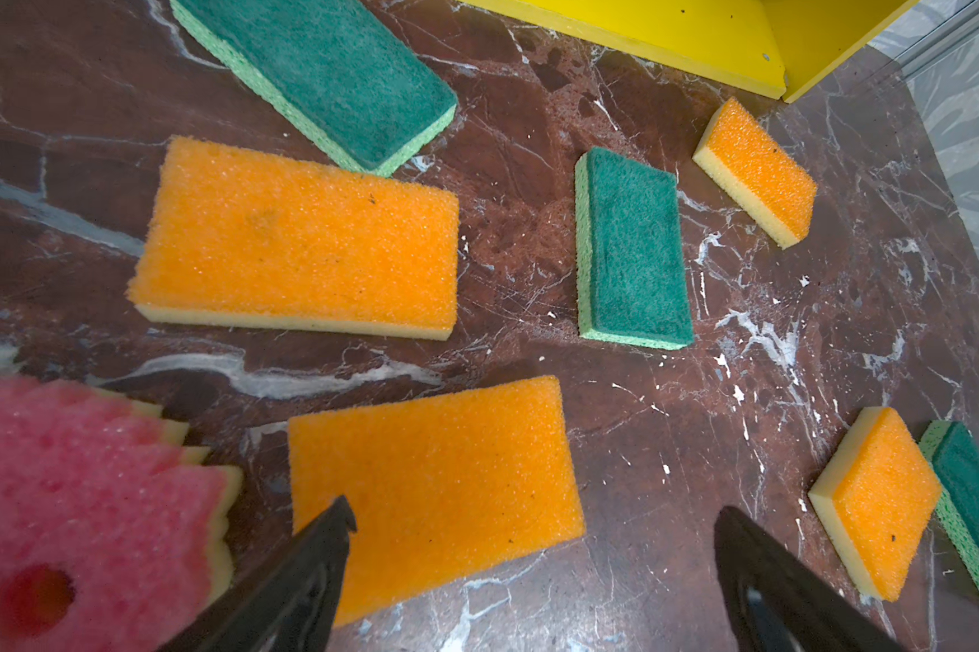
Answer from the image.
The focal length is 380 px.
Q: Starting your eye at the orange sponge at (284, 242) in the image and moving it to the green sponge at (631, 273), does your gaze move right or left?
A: right
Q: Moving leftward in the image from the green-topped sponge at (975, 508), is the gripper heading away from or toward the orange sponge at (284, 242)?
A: toward
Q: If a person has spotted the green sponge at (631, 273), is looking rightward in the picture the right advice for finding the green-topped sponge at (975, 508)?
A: yes
